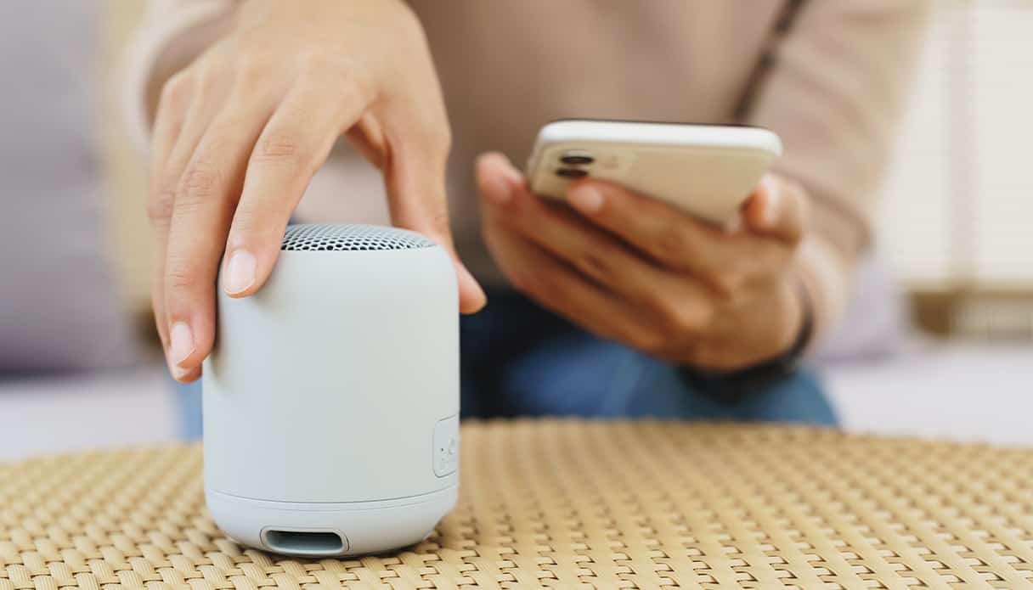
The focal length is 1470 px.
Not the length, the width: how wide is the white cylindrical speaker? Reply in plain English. The white cylindrical speaker is roughly 8.1 centimetres across.
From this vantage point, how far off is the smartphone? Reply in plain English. As far as I can tell, the smartphone is 54.0 centimetres from the camera.
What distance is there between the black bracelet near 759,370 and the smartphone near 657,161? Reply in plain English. The distance from the black bracelet near 759,370 to the smartphone near 657,161 is 24.3 centimetres.
